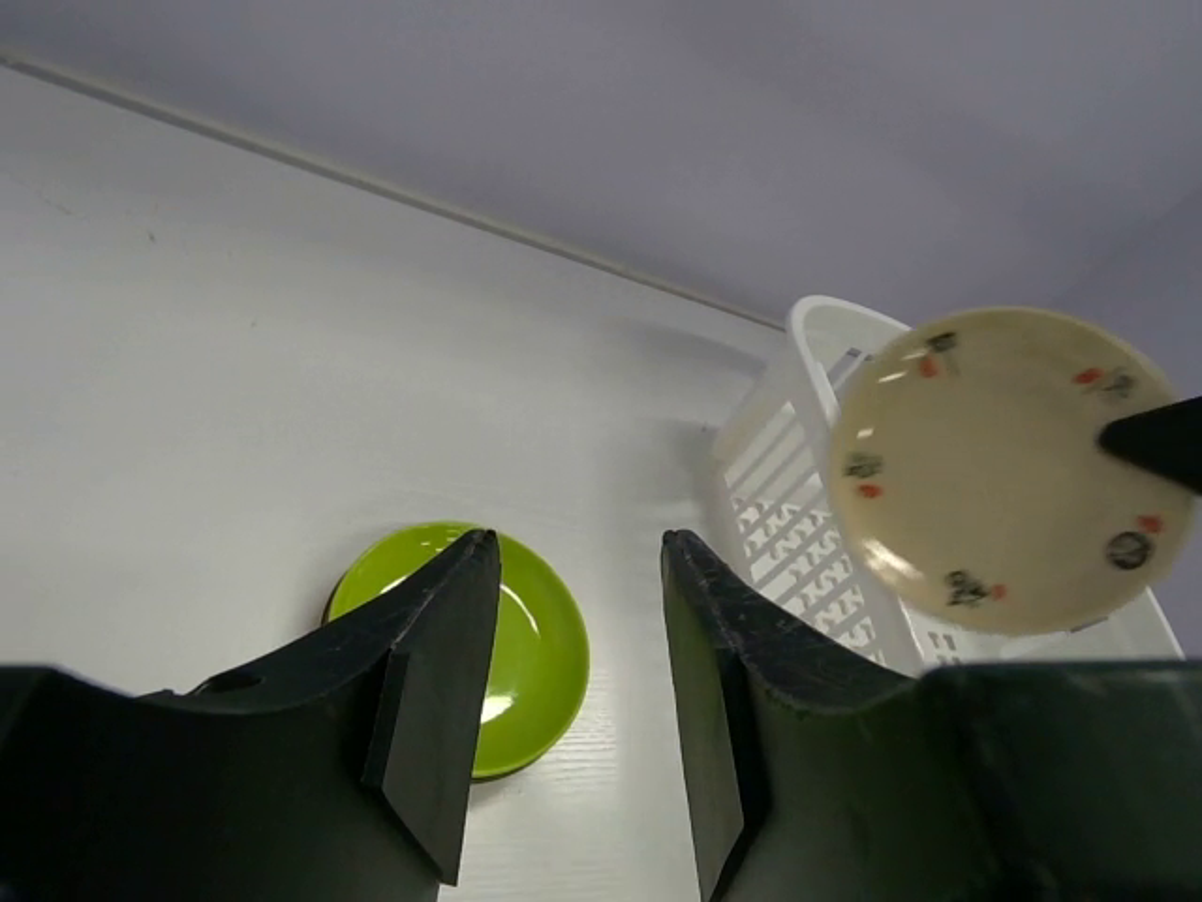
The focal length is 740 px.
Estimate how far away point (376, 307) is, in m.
0.575
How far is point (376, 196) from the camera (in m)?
0.659
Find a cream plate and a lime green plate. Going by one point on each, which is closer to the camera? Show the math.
Cream plate: at (979, 497), depth ≈ 34.6 cm
Lime green plate: at (539, 647), depth ≈ 44.7 cm
Comparison: 34.6 < 44.7
Closer: cream plate
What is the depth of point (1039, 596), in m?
0.317
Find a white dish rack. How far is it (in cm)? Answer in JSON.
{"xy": [782, 544], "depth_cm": 63.0}
